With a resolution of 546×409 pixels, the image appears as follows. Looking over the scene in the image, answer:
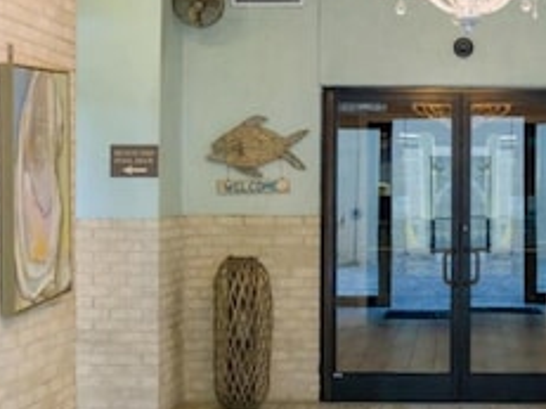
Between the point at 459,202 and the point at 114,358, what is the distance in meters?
2.60

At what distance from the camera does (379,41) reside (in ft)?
26.6

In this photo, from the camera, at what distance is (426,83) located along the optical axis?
26.5 ft

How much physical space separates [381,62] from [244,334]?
2.14 metres

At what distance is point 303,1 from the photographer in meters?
8.18

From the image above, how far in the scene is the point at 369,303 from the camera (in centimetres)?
823

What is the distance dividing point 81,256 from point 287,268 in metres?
1.42

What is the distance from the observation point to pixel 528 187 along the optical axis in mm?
8058

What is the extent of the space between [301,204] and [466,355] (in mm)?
1616

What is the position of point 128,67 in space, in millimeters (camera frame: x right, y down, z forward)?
(-947, -920, 7807)

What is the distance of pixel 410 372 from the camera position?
8.14 metres

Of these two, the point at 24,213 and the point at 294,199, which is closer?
the point at 24,213

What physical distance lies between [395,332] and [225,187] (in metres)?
1.61

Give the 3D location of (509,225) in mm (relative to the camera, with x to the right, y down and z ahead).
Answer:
(1708, 157, 8070)

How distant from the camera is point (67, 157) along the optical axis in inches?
230

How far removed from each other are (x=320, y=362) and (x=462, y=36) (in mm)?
2560

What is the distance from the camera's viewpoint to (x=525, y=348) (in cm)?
806

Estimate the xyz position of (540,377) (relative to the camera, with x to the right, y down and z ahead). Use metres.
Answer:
(1.91, 1.25, 7.99)

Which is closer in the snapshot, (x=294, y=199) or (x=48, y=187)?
(x=48, y=187)

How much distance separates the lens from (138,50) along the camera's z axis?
777 centimetres

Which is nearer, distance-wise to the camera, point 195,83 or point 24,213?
point 24,213
